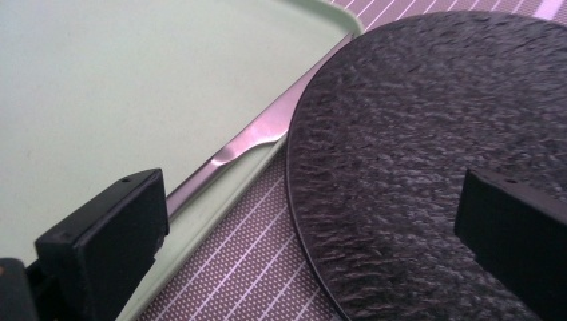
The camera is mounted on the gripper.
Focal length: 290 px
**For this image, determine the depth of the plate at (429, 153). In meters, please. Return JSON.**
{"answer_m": 0.154}

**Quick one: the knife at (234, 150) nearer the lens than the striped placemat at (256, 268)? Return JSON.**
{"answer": false}

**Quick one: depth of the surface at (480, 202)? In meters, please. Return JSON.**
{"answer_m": 0.080}

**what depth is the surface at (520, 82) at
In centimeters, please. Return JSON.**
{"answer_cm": 16.6}

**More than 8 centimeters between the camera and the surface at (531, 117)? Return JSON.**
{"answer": true}

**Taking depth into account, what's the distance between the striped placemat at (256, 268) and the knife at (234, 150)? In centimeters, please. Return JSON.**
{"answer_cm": 6.7}

